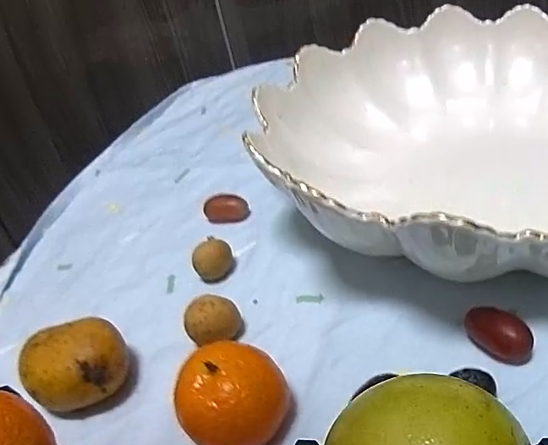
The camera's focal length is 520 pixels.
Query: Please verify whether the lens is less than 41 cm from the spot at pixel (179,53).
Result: No
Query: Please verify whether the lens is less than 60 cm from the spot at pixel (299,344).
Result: Yes
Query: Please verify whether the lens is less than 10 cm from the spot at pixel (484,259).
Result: No
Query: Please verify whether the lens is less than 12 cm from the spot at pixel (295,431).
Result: No
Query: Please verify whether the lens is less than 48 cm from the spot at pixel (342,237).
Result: Yes
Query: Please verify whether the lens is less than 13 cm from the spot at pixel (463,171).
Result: No
